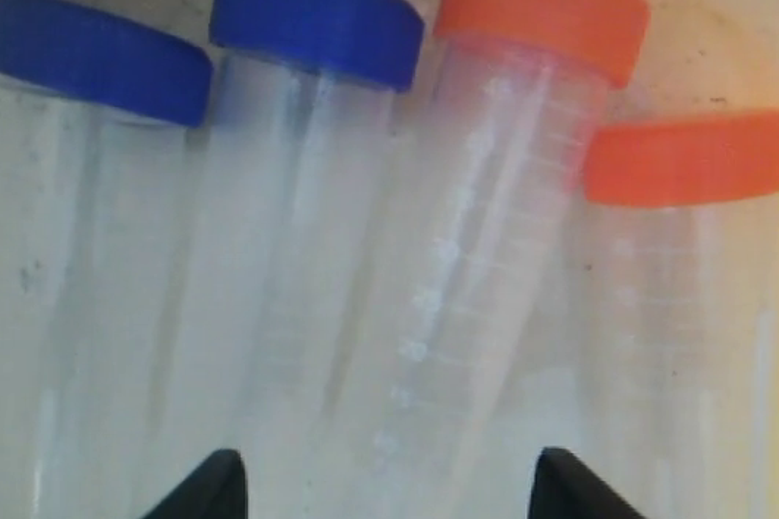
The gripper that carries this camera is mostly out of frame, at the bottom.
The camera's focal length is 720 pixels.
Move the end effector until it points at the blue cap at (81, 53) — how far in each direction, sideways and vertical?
Adjust 4.6 centimetres left and 7.0 centimetres up.
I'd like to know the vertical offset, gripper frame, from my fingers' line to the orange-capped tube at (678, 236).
Jog 3.7 centimetres up.
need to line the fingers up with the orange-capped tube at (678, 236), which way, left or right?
Should be right.
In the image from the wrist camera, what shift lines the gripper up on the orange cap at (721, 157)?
Adjust 5.4 centimetres right and 5.4 centimetres up.
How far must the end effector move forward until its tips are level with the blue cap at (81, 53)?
About 1.6 centimetres.
